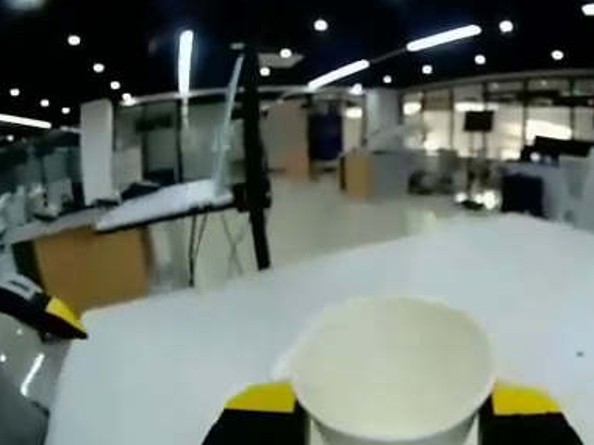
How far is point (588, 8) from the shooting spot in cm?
174.9

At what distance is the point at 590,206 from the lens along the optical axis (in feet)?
2.209

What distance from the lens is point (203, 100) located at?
5.842 meters

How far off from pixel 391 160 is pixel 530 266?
186.60 inches

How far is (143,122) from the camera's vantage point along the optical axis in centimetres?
583.6

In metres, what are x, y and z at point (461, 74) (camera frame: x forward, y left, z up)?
(4.639, -2.598, 2.566)

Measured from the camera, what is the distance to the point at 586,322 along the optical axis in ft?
1.001

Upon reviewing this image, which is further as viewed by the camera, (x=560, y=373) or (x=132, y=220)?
(x=132, y=220)

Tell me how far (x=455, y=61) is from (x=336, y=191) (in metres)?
3.060

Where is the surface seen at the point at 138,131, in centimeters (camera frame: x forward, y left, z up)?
(586.0, 324.7, 174.7)

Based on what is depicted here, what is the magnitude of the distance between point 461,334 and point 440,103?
5627 millimetres

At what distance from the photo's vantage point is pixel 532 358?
27.7 cm

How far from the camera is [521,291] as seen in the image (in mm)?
429

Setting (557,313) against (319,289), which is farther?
(319,289)

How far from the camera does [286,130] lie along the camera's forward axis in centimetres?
574.9

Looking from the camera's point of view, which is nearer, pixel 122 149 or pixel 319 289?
pixel 319 289

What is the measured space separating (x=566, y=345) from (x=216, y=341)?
0.445m

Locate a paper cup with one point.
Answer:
[393,392]
